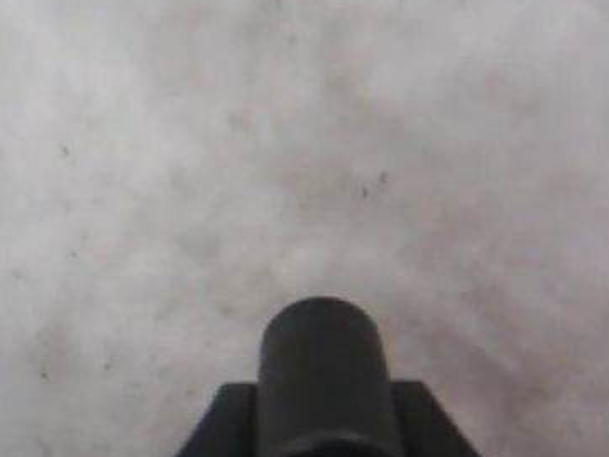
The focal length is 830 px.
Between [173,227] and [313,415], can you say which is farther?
[173,227]

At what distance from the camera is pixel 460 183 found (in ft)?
0.457

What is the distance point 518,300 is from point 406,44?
4.9 cm

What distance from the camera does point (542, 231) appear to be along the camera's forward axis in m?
0.142

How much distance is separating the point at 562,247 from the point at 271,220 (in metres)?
0.051

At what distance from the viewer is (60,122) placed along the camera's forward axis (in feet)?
0.433

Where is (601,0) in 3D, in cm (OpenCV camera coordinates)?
(4.8, -3.7, 13.4)

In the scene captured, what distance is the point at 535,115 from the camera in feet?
0.451

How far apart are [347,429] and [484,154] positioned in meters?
0.062

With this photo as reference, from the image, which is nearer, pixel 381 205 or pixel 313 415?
pixel 313 415

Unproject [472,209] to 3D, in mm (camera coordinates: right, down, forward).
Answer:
(29, -3, 141)

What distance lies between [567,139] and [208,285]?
65mm

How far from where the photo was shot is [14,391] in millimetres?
142

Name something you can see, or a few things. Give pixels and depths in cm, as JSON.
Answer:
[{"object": "black sleeve", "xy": [323, 417], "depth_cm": 9.5}]

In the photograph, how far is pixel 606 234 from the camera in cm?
14.4

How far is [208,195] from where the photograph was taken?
0.448 ft

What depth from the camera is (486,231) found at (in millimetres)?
142
